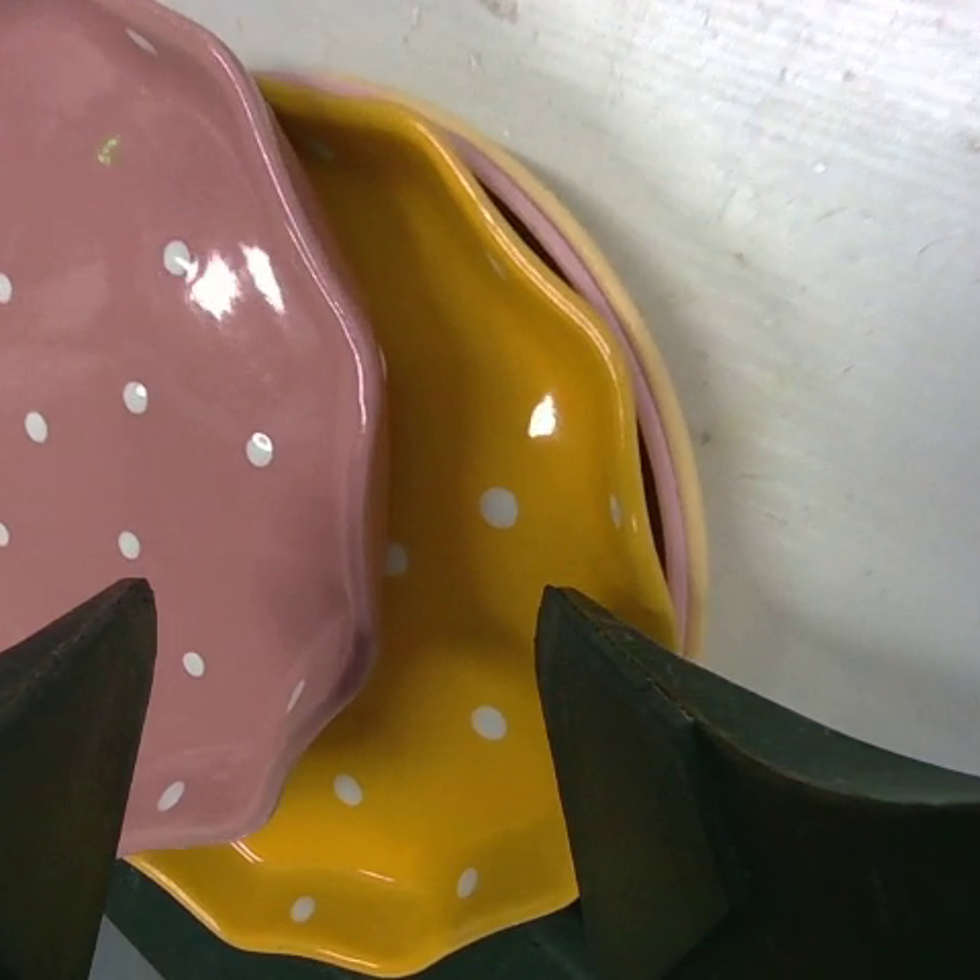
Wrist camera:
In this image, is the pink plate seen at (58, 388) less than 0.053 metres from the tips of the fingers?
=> No.
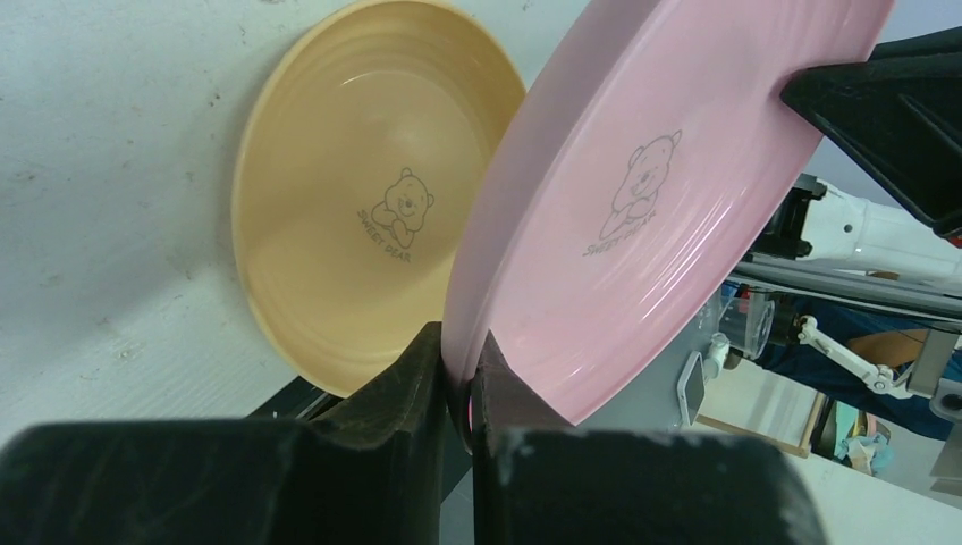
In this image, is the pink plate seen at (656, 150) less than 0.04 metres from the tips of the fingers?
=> No.
